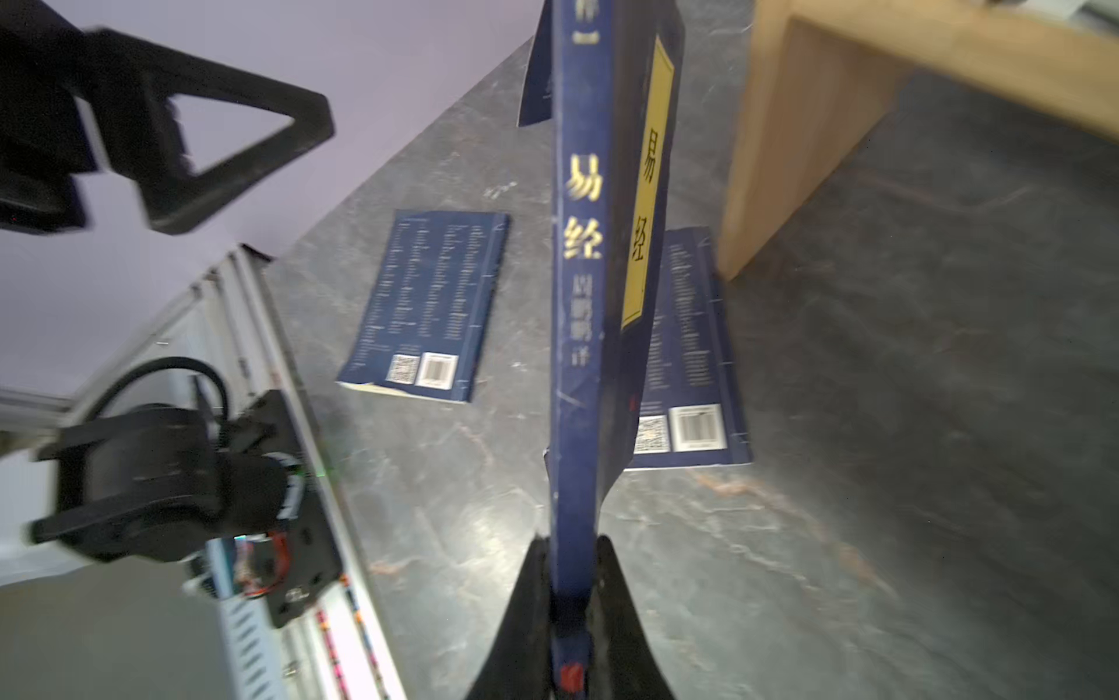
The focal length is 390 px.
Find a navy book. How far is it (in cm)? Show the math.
Pixel: (417, 346)
Edge pixels: (401, 395), (443, 211)
Size in the image = √((443 − 401)² + (395 − 211)²) = 189 px
Actual size ≈ 18.7 cm
Distance from the camera = focal length × actual size ÷ size in the image = 390 × 18.7 ÷ 189 = 38.6 cm
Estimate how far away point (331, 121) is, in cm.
16.8
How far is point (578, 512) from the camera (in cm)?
7.2
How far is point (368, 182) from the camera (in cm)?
48.9
